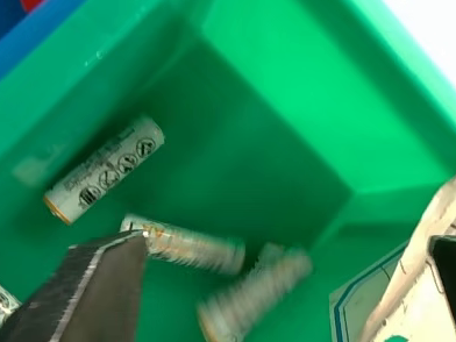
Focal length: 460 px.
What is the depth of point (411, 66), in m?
0.140
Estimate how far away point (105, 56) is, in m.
0.114
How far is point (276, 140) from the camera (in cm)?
22.2
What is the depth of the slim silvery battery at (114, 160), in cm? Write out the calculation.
Real size ≈ 5.6 cm
Edge pixels: (53, 212), (156, 125)
Apparent size = √((156 − 53)² + (212 − 125)²) = 135 px
Distance = focal length × real size / apparent size = 460 × 5.6 / 135 = 19.1 cm
